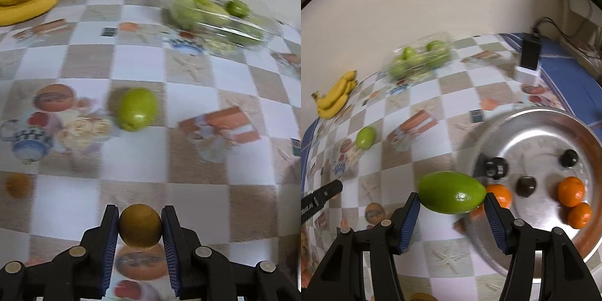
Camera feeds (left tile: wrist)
Query: how wide would u say the single green fruit at x=136, y=109 is
Roughly is fine.
Result: About 4 cm.
Query: Along the viewing direction, how far away is the small brown fruit at x=18, y=185? Roughly is fine.
Result: The small brown fruit at x=18, y=185 sits about 20 cm away.
